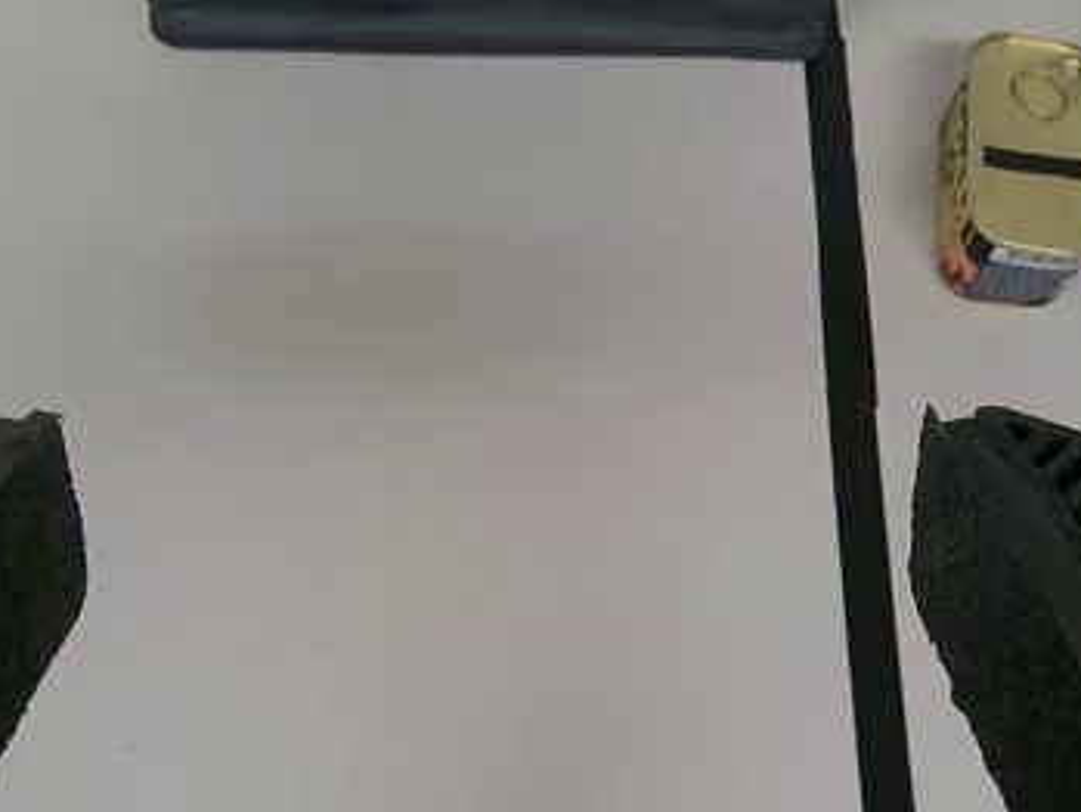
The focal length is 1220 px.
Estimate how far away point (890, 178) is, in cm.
51.4
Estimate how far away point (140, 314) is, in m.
0.480
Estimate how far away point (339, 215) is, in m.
0.501
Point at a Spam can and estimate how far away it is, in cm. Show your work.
Position in the image: (1026, 134)
Edge pixels: (1026, 38), (1026, 302)
Apparent size = 302 - 38 = 264 px
Physical size ≈ 10.8 cm
Distance = focal length × physical size / apparent size = 1220 × 10.8 / 264 = 49.9 cm
